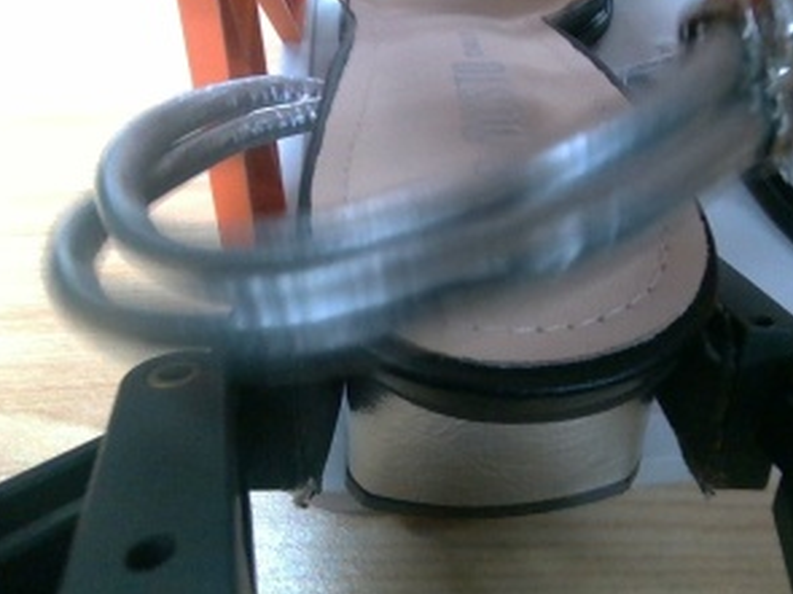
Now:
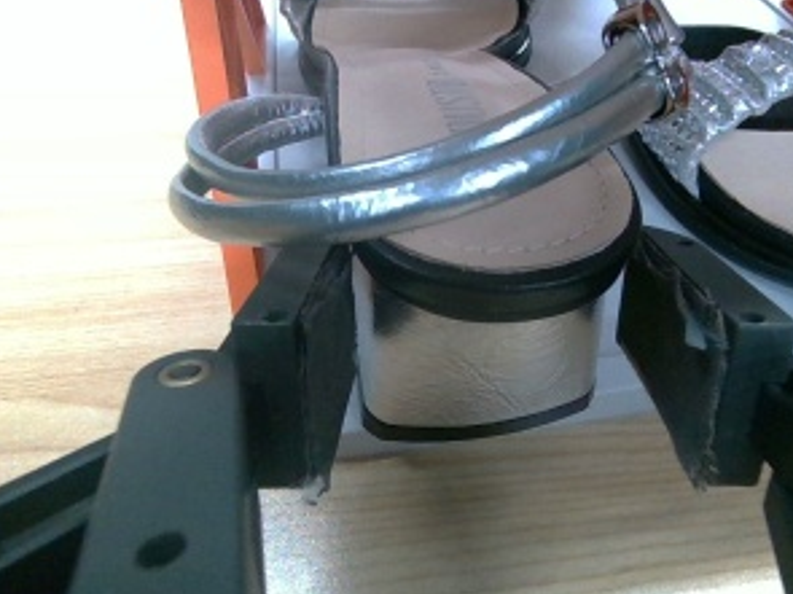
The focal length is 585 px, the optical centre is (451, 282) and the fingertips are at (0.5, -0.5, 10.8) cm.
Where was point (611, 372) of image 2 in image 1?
[661, 439]
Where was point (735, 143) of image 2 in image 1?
out of view
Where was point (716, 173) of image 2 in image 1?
out of view
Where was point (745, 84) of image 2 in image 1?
out of view
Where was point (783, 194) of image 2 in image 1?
out of view
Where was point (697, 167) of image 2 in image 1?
out of view
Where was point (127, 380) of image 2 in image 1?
[118, 385]
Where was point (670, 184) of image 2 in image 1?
[779, 186]
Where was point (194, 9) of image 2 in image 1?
out of view
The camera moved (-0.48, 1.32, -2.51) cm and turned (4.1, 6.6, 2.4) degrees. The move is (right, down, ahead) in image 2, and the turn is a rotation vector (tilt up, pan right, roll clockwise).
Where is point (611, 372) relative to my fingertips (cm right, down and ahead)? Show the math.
Same point in image 1: (661, 439)
Lens distortion: small
Corrected for the turn = (661, 439) rotated by (-4.1, -6.6, -2.4) degrees = (598, 471)
Disparity in y = 471 − 372 = 99 px
Pixels from centre = 471 − 282 = 189 px
Depth = (focal length × move down − pixels from centre × move ahead) / disparity = (585 × 1.32 − 189 × (-2.51)) / 99 = (772.2 − (-474.39)) / 99 = 1246.59 / 99 = 12.6 cm
Right of the camera = (x − centre x) × depth / focal length = (611 − 451) × 12.6 / 585 = 3.4 cm
Down from the camera = (y − centre y) × depth / focal length = (372 − 282) × 12.6 / 585 = 1.9 cm
From the fingertips = (right, down, depth) − fingertips = (3.4, 1.9, 12.6) − (0.5, -0.5, 10.8) = (2.9, 2.4, 1.8) cm
Between the fingers? no
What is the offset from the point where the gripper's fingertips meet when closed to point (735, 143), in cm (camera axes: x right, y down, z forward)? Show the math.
Same point in image 1: out of view, so can't triangulate
Depth by eye ≈ 17.5 cm
Right of the camera = (x − centre x) × depth / focal length = (735 − 451) × 17.5 / 585 = 8.5 cm
Down from the camera = (y − centre y) × depth / focal length = (143 − 282) × 17.5 / 585 = -4.2 cm
From the fingertips = (right, down, depth) − fingertips = (8.5, -4.2, 17.5) − (0.5, -0.5, 10.8) = (8.0, -3.7, 6.7) cm
Between the fingers? no
